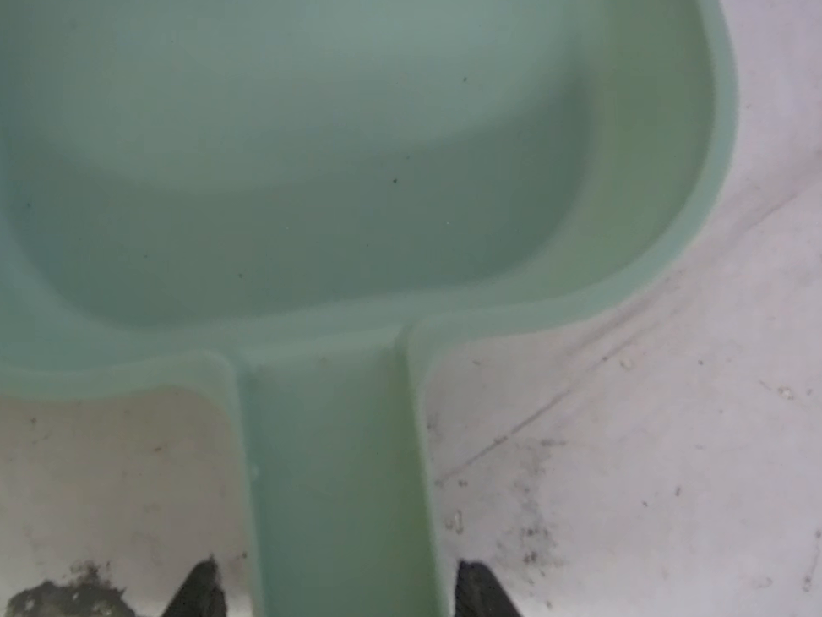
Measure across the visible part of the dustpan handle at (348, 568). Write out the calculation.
Physical span ~ 2.5 cm
Opposite edges: (255, 579), (436, 559)
Apparent span = sqrt((436 - 255)**2 + (579 - 559)**2) = 182 px
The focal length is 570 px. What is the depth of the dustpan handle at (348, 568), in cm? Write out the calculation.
Distance = focal length * physical span / apparent span = 570 * 2.5 / 182 = 7.8 cm
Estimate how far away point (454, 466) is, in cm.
11.4
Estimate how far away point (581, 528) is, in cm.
11.4
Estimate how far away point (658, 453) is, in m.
0.115
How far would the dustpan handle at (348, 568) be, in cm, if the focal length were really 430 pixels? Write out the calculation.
Distance = focal length * physical span / apparent span = 430 * 2.5 / 182 = 5.9 cm
